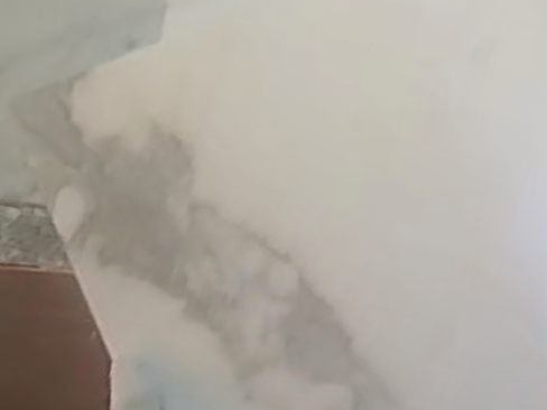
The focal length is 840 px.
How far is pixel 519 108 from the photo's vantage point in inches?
17.25

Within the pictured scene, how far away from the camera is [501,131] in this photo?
1.451ft

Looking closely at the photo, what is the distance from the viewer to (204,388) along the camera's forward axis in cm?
48.0

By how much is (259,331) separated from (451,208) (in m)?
0.13

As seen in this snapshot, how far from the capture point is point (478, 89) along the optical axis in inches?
17.46

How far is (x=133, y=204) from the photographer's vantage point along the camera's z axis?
1.584ft

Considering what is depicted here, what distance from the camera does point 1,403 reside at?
4.443 ft

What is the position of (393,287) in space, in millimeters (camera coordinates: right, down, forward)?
(66, 45, 460)

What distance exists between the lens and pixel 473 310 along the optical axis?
0.45m

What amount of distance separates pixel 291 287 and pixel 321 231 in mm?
35

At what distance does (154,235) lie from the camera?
480 millimetres

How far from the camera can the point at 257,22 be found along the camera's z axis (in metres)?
0.47

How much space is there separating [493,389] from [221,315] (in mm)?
156

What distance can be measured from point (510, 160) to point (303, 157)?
0.11 metres

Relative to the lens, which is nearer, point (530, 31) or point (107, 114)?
point (530, 31)

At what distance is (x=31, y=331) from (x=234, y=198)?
0.99 metres

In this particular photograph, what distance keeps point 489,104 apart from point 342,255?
0.376 feet

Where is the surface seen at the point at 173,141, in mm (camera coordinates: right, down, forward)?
(-51, -33, 473)

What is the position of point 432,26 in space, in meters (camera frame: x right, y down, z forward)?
(0.085, -0.096, 0.450)
